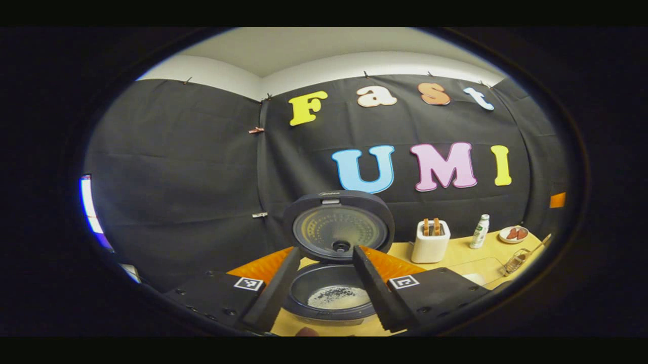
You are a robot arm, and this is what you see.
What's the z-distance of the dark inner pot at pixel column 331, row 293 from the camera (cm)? about 33.5 cm
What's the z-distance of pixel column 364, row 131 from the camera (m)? about 0.823 m
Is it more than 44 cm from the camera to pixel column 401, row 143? yep
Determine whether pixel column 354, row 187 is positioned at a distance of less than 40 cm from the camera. nope
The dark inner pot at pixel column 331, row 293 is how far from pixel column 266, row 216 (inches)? about 33.6 in
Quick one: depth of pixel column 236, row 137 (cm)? about 92.2 cm
